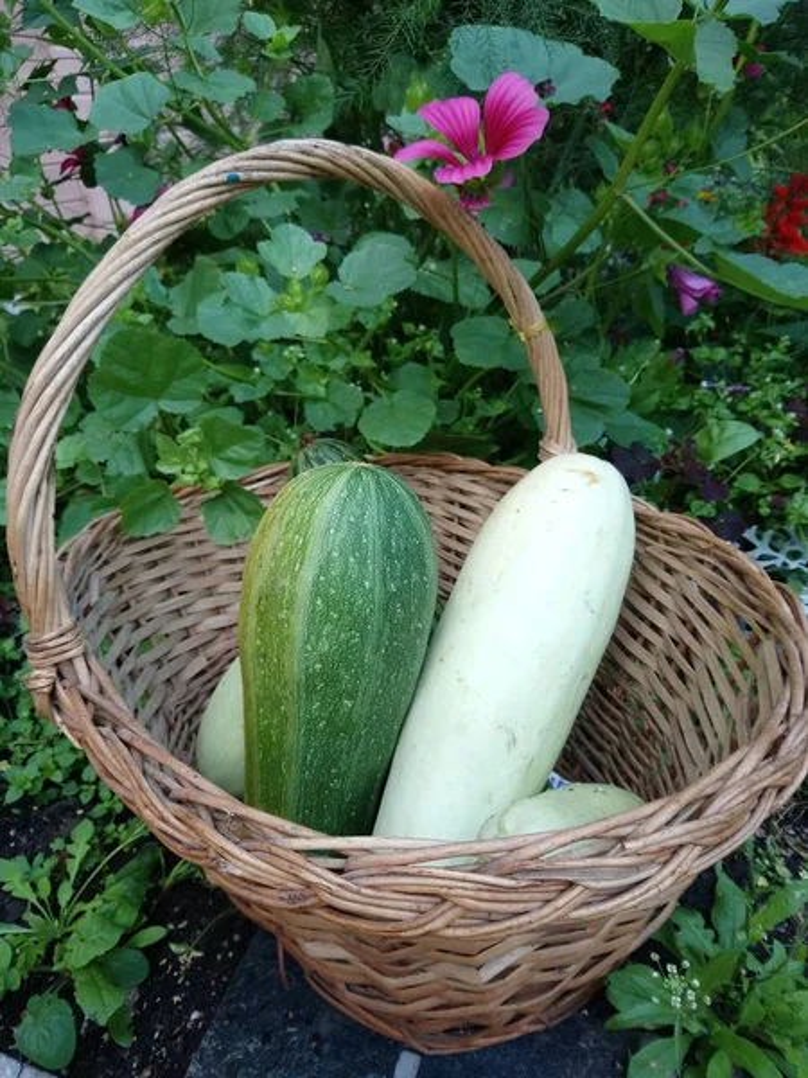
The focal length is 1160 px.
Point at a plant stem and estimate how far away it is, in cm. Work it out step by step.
Pixel: (618, 178)
Endpoints: (534, 286), (686, 65)
Size in pixels = sqrt((686 - 534)**2 + (286 - 65)**2) = 268 px
Actual size ~ 19.9 cm
Depth = focal length * actual size / size in pixels = 1160 * 19.9 / 268 = 86.1 cm
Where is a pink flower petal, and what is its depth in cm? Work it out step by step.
Pixel: (512, 117)
Endpoints: (507, 159), (516, 74)
Size in pixels = sqrt((516 - 507)**2 + (159 - 74)**2) = 85 px
Actual size ~ 5.9 cm
Depth = focal length * actual size / size in pixels = 1160 * 5.9 / 85 = 80.5 cm
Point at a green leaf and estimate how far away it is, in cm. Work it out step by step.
Pixel: (528, 61)
Endpoints: (449, 45), (614, 79)
Size in pixels = sqrt((614 - 449)**2 + (79 - 45)**2) = 168 px
Actual size ~ 12.8 cm
Depth = focal length * actual size / size in pixels = 1160 * 12.8 / 168 = 88.4 cm
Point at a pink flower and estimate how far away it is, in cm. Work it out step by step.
Pixel: (480, 133)
Endpoints: (399, 160), (537, 96)
Size in pixels = sqrt((537 - 399)**2 + (160 - 96)**2) = 152 px
Actual size ~ 10.7 cm
Depth = focal length * actual size / size in pixels = 1160 * 10.7 / 152 = 81.7 cm
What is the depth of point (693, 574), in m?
0.883
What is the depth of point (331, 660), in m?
0.807
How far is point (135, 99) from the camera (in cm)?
91.6
